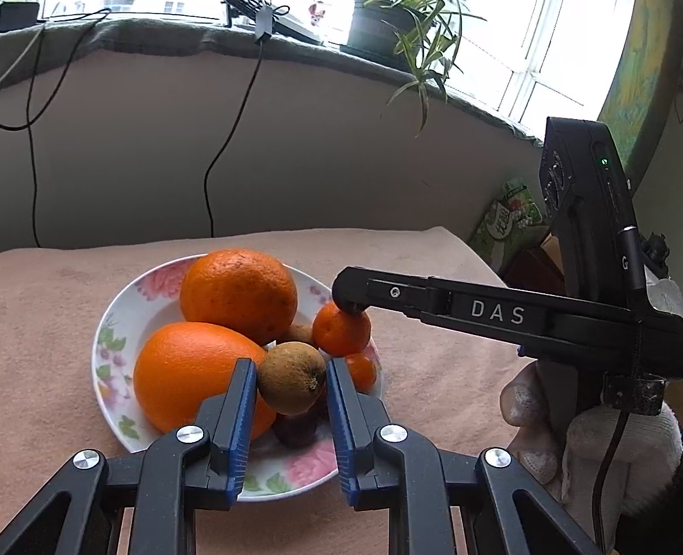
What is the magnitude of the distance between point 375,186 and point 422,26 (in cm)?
28.6

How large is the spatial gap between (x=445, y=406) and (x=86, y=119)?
0.45 m

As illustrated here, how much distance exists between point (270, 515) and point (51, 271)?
248 millimetres

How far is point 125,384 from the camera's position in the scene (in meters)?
0.16

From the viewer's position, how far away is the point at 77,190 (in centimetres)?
31.7

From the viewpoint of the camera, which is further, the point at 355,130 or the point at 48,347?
the point at 355,130

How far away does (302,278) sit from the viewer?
0.873 feet

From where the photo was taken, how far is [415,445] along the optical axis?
0.256 ft

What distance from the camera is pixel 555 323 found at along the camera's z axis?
104 millimetres

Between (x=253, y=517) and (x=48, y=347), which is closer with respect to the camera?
(x=253, y=517)

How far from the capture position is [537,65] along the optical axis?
151.9cm

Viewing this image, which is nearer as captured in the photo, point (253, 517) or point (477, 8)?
point (253, 517)

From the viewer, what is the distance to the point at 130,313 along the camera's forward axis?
0.19m

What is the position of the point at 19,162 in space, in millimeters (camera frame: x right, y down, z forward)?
(-359, -136, 250)

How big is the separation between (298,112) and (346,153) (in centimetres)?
11.0

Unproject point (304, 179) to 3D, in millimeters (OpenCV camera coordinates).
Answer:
(-53, -144, 496)

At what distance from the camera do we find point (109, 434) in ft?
0.49
